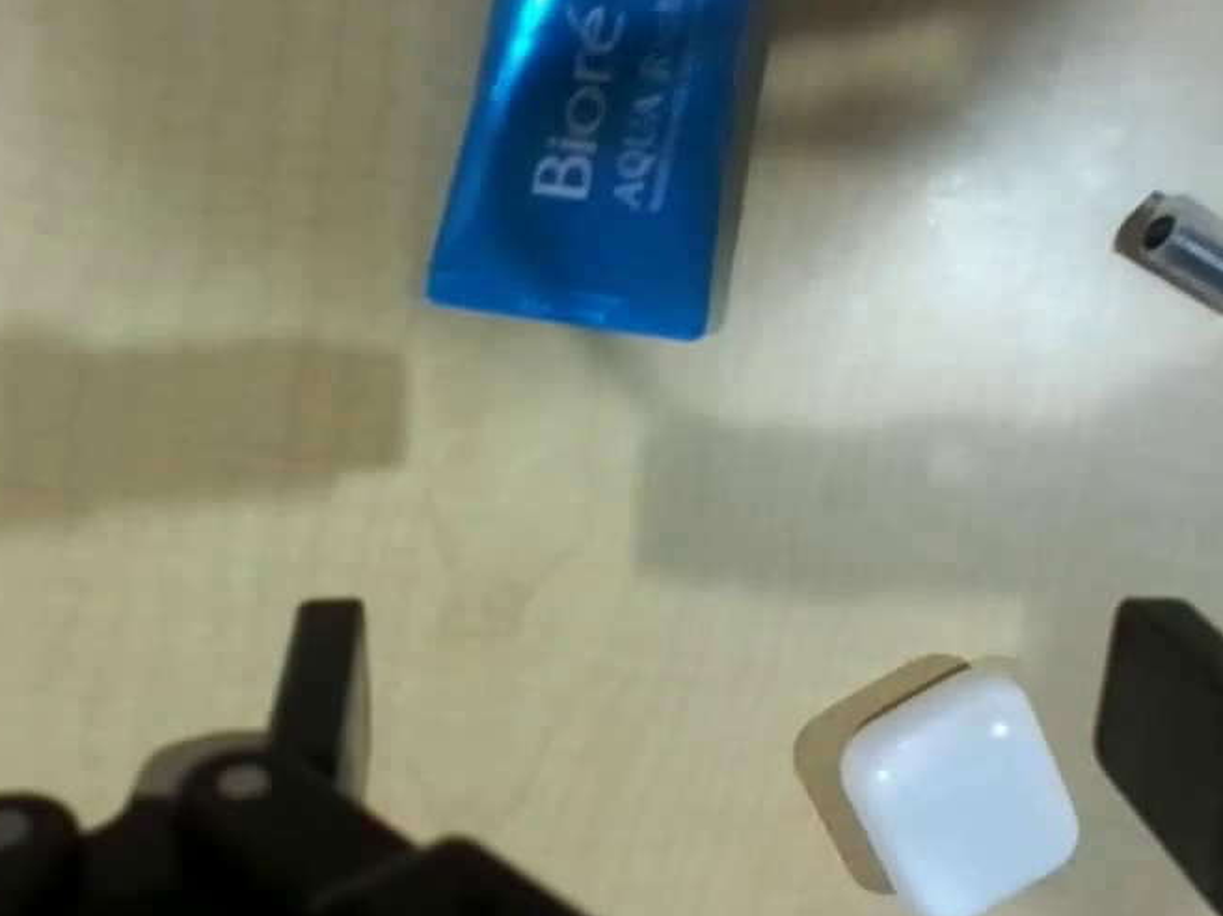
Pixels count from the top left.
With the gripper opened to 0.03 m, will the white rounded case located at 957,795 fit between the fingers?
no
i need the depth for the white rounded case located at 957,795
29.5 cm
